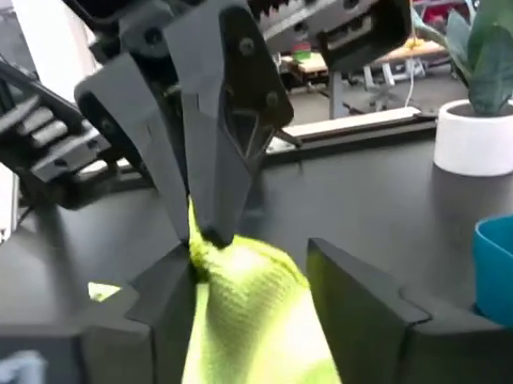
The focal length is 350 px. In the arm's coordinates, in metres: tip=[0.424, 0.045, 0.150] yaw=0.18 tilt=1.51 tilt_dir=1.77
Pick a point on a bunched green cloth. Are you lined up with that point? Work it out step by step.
Bunched green cloth: pixel (248, 299)
Where the gripper would land if lowered vertically: (251, 251)
Gap right in the image: about -0.003 m
Gap up in the image: about -0.016 m
Image right, in the arm's axes = (cos(yaw), sin(yaw)) = (cos(0.18), sin(0.18)) = (0.984, 0.179)
Image up, in the arm's axes = (-sin(yaw), cos(yaw)) = (-0.179, 0.984)
Move = gap right * image right + gap up * image up = -0.003 * (0.984, 0.179) + (-0.016) * (-0.179, 0.984) = (0.000, -0.016) m
Goal = tip + move = (0.424, 0.045) + (0.000, -0.016) = (0.424, 0.029) m
Length of the move = sqrt(0.000^2 + (-0.016)^2) = 0.016 m
Lined up (within 0.02 m)? 0.016 < 0.02, so yes
